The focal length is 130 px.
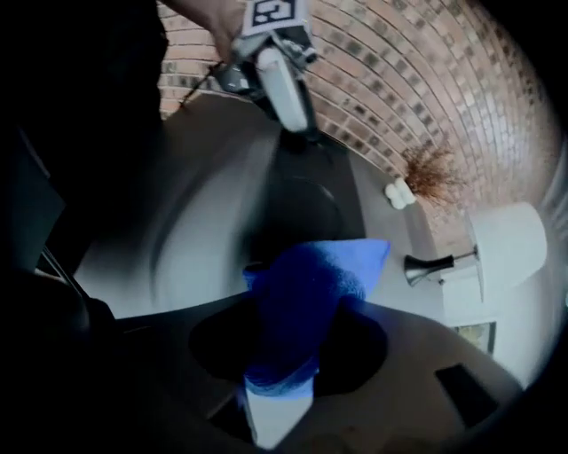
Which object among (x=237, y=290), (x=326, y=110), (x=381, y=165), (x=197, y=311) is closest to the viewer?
(x=197, y=311)

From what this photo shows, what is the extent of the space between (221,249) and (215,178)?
4.60 inches

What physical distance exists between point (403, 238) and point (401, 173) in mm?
474

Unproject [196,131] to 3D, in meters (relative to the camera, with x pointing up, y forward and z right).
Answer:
(0.195, 0.217, -0.184)

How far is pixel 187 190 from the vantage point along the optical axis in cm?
17.4

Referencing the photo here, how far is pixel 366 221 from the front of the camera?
0.301m

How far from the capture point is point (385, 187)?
43.3 cm

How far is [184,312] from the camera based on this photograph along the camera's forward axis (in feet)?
0.163

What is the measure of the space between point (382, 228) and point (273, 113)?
0.368 metres

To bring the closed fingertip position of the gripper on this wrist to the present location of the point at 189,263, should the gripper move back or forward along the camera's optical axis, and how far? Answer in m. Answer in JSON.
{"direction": "forward", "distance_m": 0.038}

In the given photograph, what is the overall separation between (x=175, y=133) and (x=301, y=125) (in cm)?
26.7

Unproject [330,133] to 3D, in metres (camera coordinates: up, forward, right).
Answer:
(0.395, 0.497, 0.198)

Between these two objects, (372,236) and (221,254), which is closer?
(221,254)

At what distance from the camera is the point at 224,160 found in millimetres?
217

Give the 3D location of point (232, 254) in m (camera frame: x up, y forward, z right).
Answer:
(-0.039, 0.167, -0.069)

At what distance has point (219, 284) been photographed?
14.9 cm

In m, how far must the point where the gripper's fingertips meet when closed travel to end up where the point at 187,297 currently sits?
0.117

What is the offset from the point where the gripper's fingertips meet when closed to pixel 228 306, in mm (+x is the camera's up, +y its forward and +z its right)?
(7, -41, -25)

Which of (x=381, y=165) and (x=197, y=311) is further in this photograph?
(x=381, y=165)

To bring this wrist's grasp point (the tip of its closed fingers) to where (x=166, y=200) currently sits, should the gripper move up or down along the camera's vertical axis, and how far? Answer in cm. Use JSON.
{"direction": "up", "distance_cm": 8.8}

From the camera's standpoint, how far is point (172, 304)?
0.388ft

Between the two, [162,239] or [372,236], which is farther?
[372,236]

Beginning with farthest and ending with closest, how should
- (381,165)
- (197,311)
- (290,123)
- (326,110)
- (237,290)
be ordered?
(381,165)
(326,110)
(237,290)
(290,123)
(197,311)

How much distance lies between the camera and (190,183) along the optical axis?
17.9cm

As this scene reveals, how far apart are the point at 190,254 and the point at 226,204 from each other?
87 millimetres

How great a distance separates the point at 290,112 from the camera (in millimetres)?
113

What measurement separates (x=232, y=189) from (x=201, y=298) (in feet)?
0.533
